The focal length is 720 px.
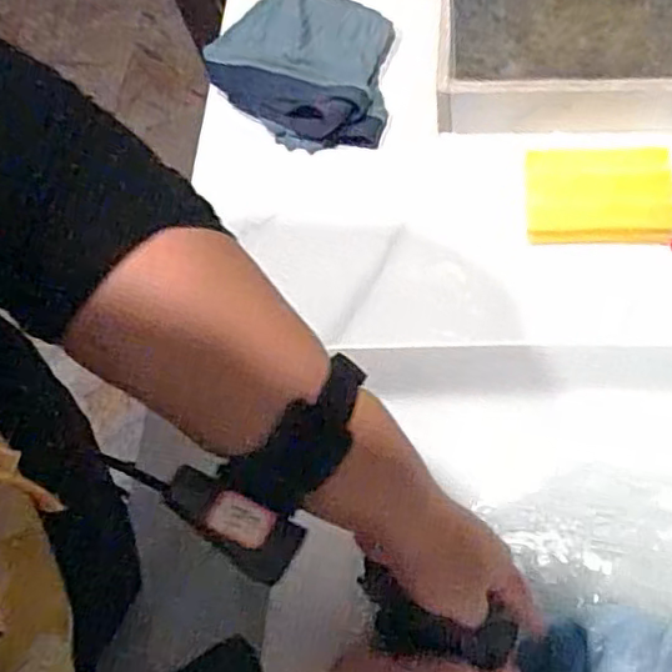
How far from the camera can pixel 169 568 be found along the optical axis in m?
0.467

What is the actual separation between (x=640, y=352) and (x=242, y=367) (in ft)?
0.950

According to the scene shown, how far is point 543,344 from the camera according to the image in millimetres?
484

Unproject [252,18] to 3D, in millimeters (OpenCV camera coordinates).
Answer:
(-64, -259, 603)

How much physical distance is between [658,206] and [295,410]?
1.012 feet

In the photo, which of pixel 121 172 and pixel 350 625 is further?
pixel 350 625

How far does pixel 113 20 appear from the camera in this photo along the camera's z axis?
705mm

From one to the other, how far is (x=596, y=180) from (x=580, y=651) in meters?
0.331

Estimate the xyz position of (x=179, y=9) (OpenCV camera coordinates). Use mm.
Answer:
(-139, -299, 687)

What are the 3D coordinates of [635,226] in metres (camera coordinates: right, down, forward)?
(0.215, -0.079, 0.488)

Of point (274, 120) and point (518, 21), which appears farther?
point (274, 120)

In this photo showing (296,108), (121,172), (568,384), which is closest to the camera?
(121,172)

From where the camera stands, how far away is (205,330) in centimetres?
33.1

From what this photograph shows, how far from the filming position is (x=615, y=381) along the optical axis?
20.04 inches

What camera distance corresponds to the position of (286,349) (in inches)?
13.75

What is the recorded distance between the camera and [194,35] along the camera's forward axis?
70.6 centimetres

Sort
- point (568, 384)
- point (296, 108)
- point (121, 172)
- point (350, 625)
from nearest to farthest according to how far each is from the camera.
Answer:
point (121, 172) < point (350, 625) < point (568, 384) < point (296, 108)

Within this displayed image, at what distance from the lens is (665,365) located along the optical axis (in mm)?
483

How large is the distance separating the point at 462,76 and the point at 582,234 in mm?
146

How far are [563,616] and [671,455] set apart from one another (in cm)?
14.0

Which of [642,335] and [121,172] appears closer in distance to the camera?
[121,172]

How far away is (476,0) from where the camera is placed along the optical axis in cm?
46.7

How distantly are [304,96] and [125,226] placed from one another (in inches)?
10.61
